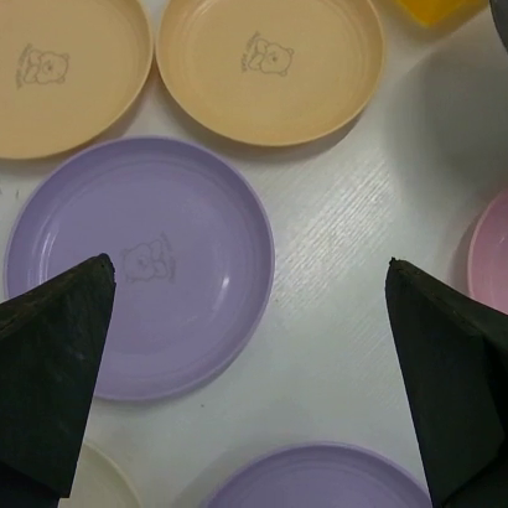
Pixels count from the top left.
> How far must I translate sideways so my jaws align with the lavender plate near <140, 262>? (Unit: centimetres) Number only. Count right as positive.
-9.7
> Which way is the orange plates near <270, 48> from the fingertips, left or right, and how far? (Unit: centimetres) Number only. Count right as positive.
+0.6
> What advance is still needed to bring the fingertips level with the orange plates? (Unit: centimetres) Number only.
31.4
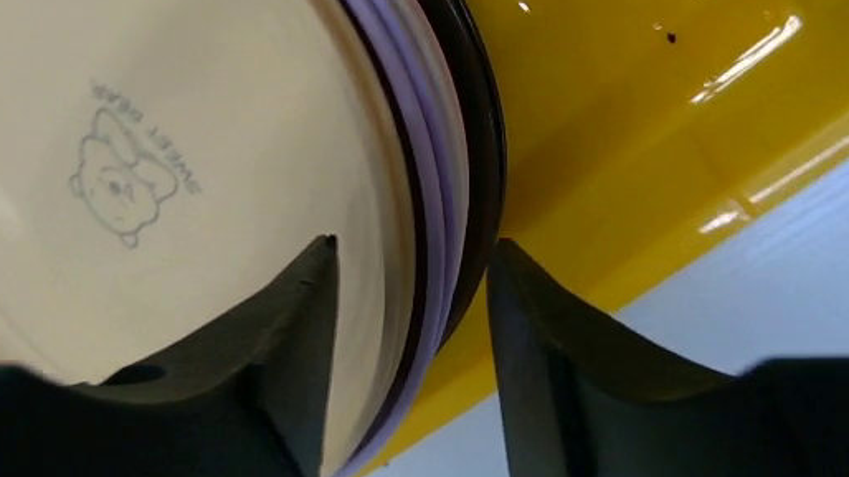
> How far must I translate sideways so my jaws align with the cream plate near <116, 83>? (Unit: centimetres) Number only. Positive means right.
-8.0
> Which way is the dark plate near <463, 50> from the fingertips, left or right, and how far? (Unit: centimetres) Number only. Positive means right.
+1.4
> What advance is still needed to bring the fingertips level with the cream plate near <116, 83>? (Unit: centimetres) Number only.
4.8
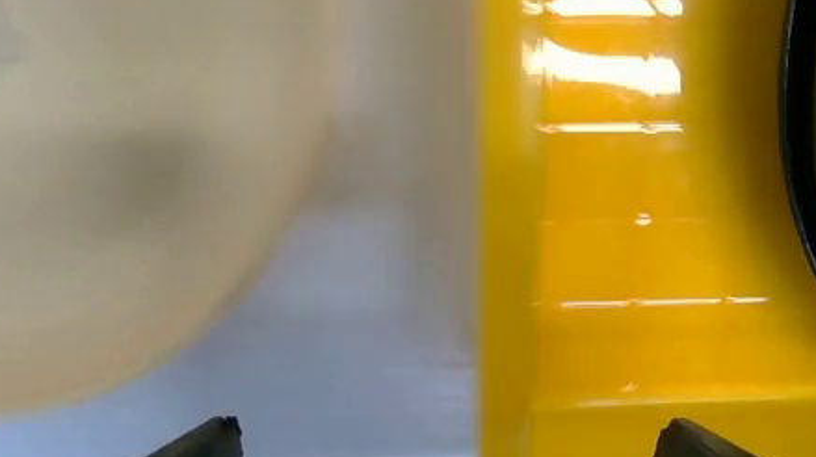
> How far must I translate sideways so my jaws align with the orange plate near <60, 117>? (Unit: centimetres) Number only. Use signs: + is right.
-9.7
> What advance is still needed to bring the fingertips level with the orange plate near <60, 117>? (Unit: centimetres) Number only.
7.9
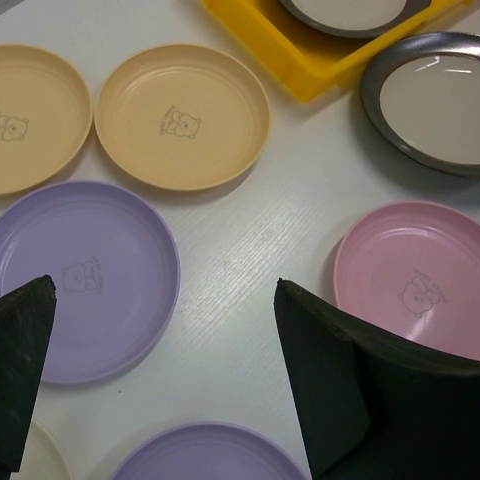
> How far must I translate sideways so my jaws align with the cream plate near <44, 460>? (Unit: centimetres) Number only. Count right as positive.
-11.6
